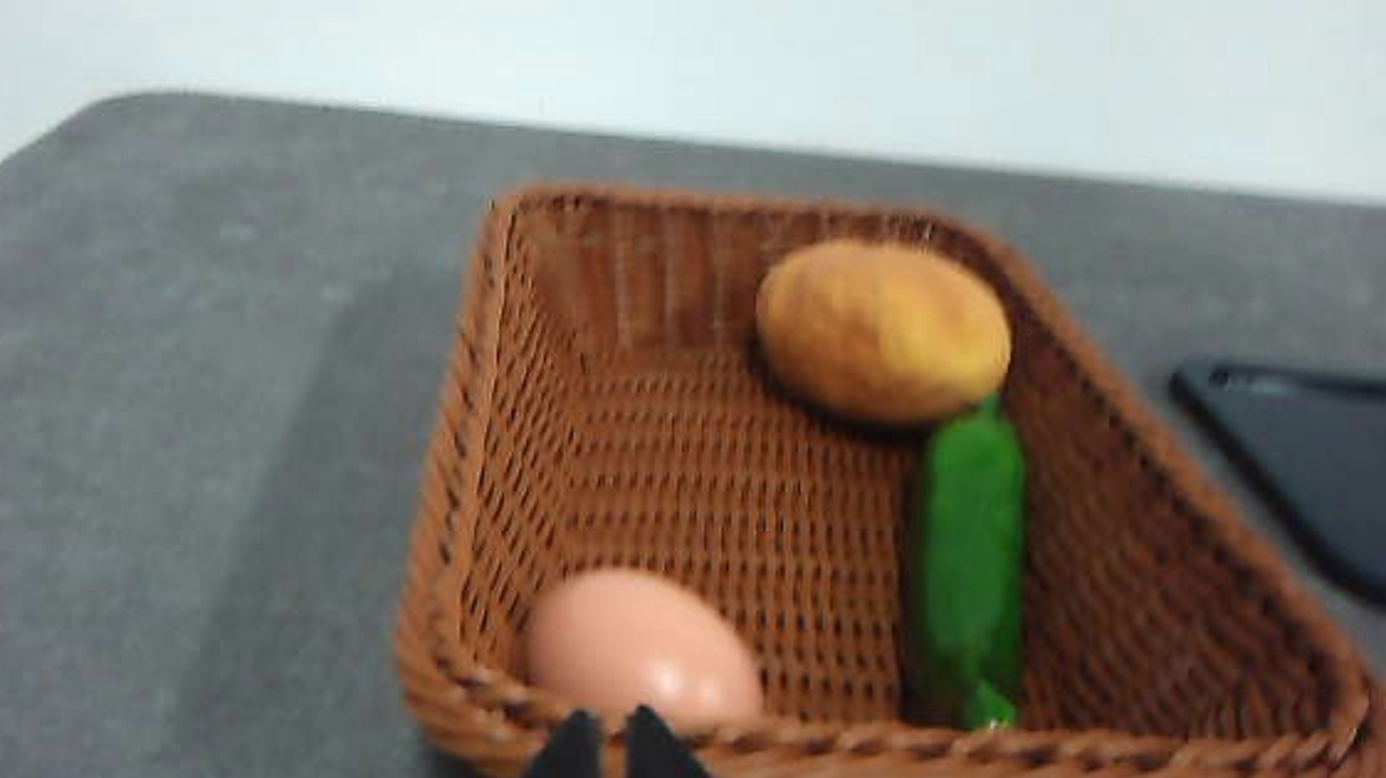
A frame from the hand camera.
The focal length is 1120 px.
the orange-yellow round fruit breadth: 84 millimeters
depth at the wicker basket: 257 millimeters
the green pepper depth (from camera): 297 millimeters
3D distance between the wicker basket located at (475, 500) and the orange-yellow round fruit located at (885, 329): 158 millimeters
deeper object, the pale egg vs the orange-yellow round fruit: the orange-yellow round fruit
